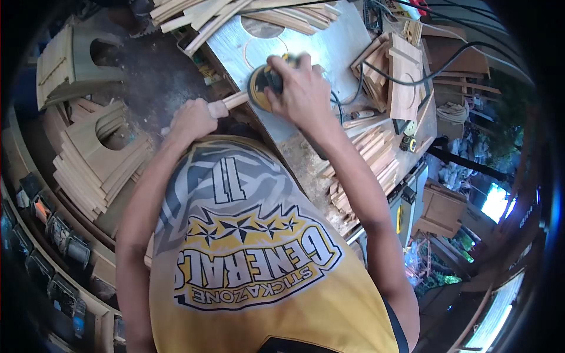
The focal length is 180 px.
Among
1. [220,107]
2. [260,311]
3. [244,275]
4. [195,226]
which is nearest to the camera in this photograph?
[260,311]

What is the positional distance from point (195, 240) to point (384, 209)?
323 millimetres

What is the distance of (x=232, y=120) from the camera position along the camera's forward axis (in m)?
1.033

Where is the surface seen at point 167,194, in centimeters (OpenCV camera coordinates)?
(-23.9, 1.9, 35.1)

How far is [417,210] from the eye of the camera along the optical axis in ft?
3.386

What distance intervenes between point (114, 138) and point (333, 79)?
4.371 feet

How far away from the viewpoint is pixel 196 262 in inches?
7.39

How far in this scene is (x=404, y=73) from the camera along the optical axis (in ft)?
1.107

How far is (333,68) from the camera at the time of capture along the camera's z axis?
0.417 meters

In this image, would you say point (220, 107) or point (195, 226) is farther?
point (220, 107)

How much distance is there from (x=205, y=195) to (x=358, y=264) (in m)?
0.268

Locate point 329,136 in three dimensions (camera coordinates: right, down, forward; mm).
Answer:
(83, -75, 264)

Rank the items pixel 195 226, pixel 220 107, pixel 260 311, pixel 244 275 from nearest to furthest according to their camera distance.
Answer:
pixel 260 311 < pixel 244 275 < pixel 195 226 < pixel 220 107

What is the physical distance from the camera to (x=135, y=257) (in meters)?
0.213

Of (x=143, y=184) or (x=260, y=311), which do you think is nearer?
(x=260, y=311)

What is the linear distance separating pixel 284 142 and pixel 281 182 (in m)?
0.170

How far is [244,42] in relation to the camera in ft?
1.037

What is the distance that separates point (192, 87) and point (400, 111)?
1.134 m

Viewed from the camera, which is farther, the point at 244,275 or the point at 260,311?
the point at 244,275

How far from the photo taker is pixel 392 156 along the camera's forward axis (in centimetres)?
56.5

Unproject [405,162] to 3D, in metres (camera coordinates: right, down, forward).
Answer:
(0.655, -0.116, 0.738)

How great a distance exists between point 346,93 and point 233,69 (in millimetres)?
327

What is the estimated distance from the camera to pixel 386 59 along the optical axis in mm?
344
